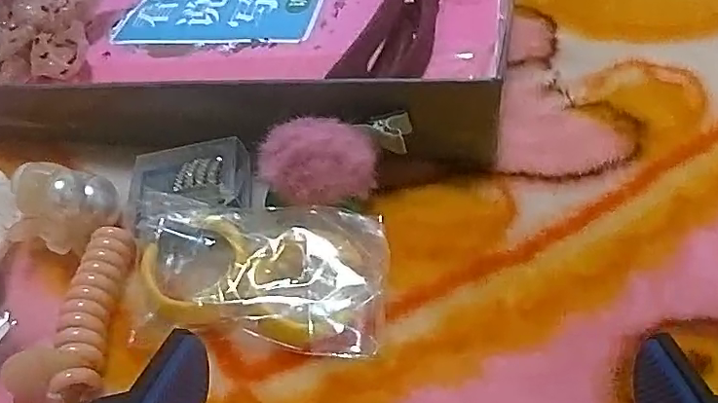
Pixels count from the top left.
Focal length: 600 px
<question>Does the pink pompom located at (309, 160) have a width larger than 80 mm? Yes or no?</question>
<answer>No</answer>
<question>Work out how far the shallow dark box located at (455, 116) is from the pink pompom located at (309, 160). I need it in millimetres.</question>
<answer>About 54 mm</answer>
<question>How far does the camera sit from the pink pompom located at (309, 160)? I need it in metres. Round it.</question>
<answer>About 0.20 m</answer>
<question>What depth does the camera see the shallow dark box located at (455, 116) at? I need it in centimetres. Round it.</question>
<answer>About 21 cm</answer>
